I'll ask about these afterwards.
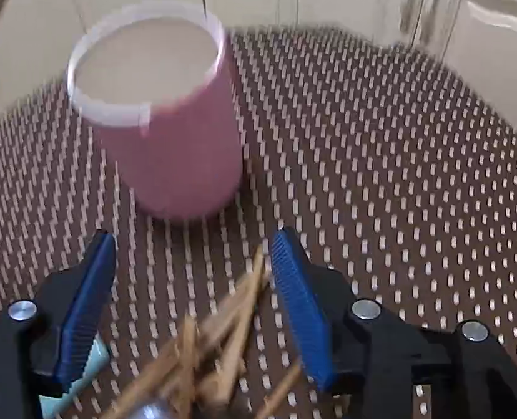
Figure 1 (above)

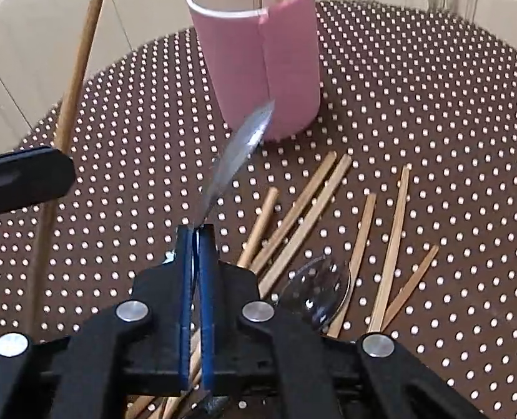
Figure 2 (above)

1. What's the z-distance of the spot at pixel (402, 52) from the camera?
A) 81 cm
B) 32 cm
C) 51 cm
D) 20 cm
B)
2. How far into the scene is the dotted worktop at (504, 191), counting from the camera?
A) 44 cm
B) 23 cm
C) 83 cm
B)
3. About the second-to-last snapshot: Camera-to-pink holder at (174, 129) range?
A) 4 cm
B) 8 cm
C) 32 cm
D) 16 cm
D)
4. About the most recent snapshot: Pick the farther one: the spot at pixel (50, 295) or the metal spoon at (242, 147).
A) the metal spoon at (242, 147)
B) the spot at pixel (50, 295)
B)
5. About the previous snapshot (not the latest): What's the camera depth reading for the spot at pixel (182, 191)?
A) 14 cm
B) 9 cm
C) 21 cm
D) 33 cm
C)
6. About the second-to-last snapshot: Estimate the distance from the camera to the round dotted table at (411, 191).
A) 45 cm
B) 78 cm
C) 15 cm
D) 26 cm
D)
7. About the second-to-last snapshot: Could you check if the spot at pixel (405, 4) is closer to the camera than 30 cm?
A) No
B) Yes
A)
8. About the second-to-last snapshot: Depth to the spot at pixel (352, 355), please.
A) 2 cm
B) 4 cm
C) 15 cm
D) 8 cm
D)
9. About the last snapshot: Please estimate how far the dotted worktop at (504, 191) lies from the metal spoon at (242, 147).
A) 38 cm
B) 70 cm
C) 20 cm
C)
